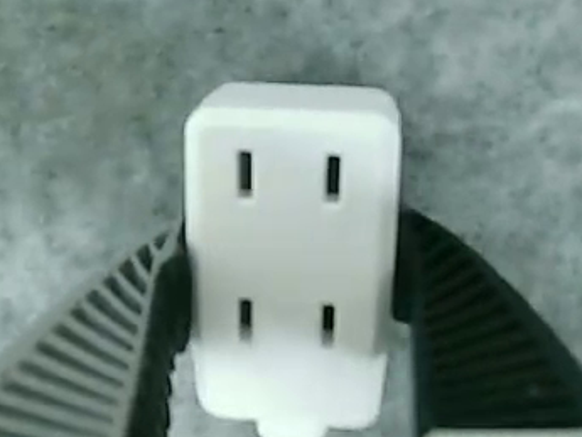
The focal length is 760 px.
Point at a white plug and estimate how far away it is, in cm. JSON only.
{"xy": [291, 166], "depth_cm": 10.5}
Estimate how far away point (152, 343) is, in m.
0.095
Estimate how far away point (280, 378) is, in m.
0.116
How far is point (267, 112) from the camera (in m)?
0.105
